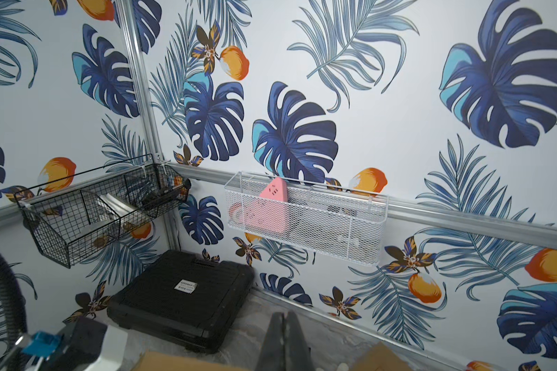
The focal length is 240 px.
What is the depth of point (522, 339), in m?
0.558
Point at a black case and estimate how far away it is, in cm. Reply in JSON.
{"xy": [192, 318], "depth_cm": 65.3}
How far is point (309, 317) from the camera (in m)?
0.754
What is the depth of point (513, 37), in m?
0.393
